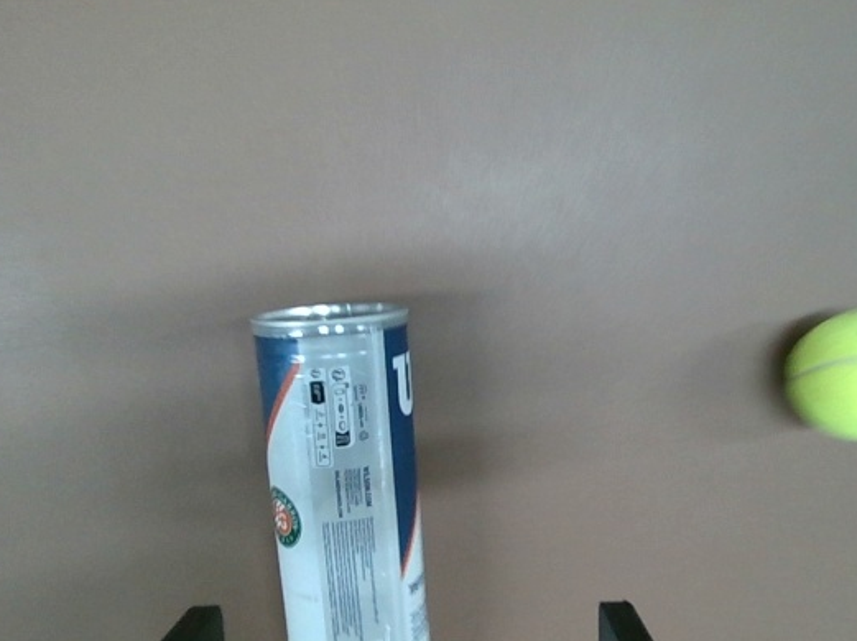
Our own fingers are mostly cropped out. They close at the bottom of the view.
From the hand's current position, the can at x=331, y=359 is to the left.
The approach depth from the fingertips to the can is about 12.0 centimetres.
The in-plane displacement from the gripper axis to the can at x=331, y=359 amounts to 4.1 centimetres to the left and 5.6 centimetres up.
